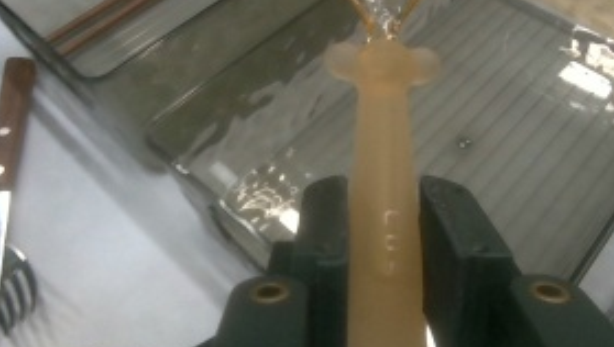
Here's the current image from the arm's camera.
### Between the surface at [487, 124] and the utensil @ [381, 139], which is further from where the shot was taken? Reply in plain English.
Of the utensil @ [381, 139] and the surface at [487, 124], the more remote from the camera is the surface at [487, 124].

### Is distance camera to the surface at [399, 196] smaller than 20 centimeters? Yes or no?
yes

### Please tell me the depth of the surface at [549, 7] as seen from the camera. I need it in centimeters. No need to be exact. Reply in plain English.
The surface at [549, 7] lies at roughly 31 centimeters from the camera.

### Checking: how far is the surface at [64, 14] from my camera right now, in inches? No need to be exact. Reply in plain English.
The surface at [64, 14] has a depth from the camera of 13 inches.

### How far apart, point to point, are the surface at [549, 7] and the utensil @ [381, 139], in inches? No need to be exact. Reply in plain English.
A string stretched from the surface at [549, 7] to the utensil @ [381, 139] would measure 11 inches.

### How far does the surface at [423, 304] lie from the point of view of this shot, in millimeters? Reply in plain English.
The surface at [423, 304] is at a depth of 81 millimeters.

